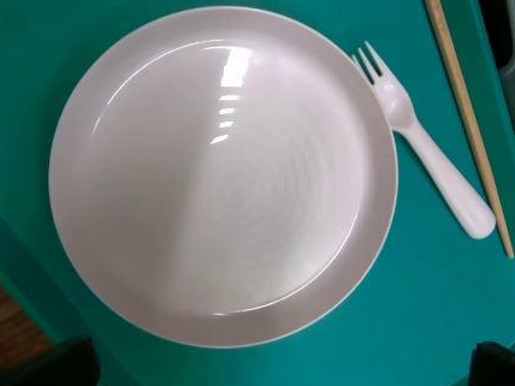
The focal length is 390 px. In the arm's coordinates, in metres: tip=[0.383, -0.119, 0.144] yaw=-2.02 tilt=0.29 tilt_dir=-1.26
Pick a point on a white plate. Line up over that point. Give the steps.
White plate: at (224, 167)
Spot straight below the gripper: (231, 213)
Offset right in the image ~ -0.003 m
Offset up in the image ~ 0.027 m
Image right, in the arm's axes = (cos(yaw), sin(yaw)) = (cos(-2.02), sin(-2.02)) = (-0.434, -0.901)
Image up, in the arm's axes = (-sin(yaw), cos(yaw)) = (0.901, -0.434)
Move = offset right * image right + offset up * image up = -0.003 * (-0.434, -0.901) + 0.027 * (0.901, -0.434) = (0.026, -0.009) m
New position = tip + move = (0.383, -0.119) + (0.026, -0.009) = (0.409, -0.128) m
Distance to move = sqrt(0.026**2 + (-0.009)**2) = 0.028 m
Lined up already (within 0.02 m)? 0.028 >= 0.02, so no
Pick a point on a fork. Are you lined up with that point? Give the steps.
Fork: at (469, 208)
Spot straight below the gripper: (231, 213)
Offset right in the image ~ 0.158 m
Offset up in the image ~ -0.001 m
Image right, in the arm's axes = (cos(yaw), sin(yaw)) = (cos(-2.02), sin(-2.02)) = (-0.434, -0.901)
Image up, in the arm's axes = (-sin(yaw), cos(yaw)) = (0.901, -0.434)
Move = offset right * image right + offset up * image up = 0.158 * (-0.434, -0.901) + (-0.001) * (0.901, -0.434) = (-0.069, -0.142) m
New position = tip + move = (0.383, -0.119) + (-0.069, -0.142) = (0.314, -0.261) m
Distance to move = sqrt((-0.069)**2 + (-0.142)**2) = 0.158 m
Lined up (within 0.02 m)? 0.158 >= 0.02, so no
